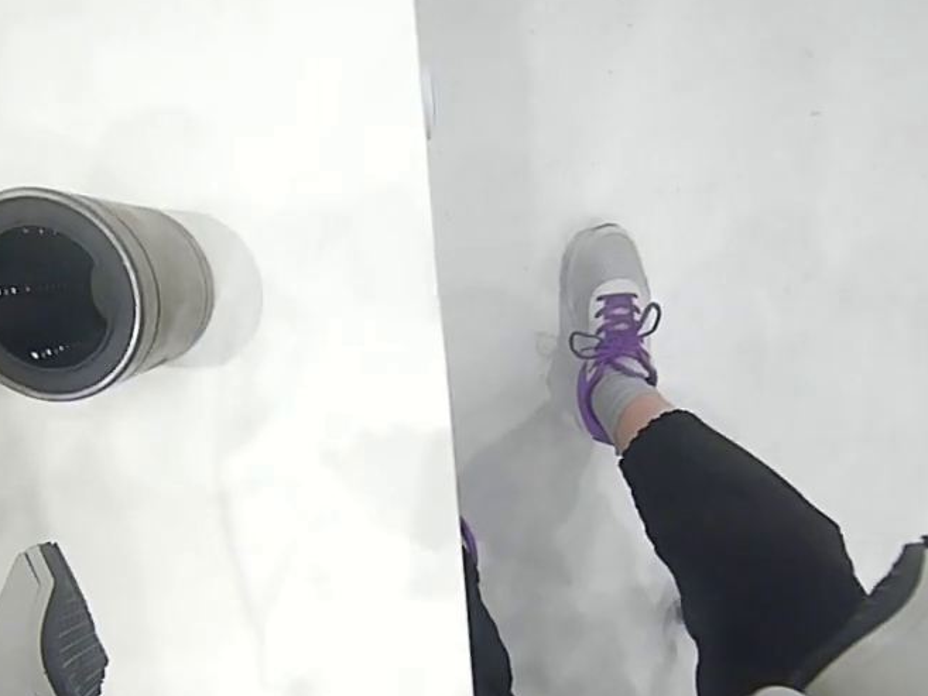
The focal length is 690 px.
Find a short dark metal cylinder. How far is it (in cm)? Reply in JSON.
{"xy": [67, 295], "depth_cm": 20.3}
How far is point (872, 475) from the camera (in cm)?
93.0
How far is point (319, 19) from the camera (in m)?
0.214
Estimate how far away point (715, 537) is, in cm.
53.6
